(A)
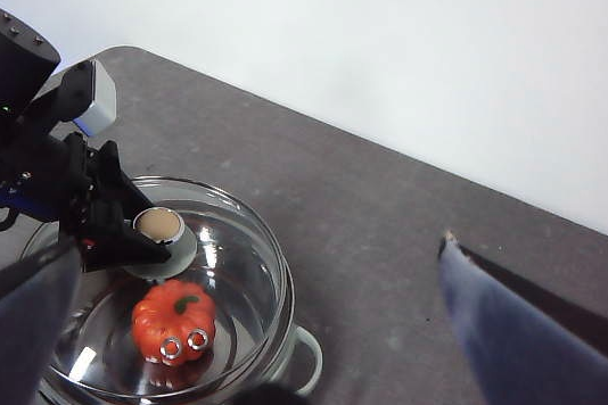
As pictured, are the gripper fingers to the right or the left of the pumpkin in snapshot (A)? right
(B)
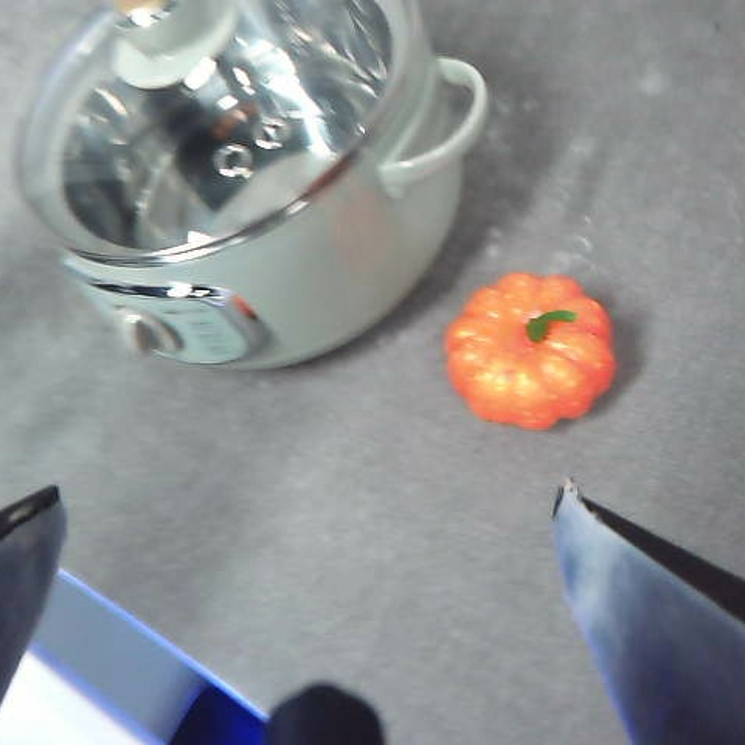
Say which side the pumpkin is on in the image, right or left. right
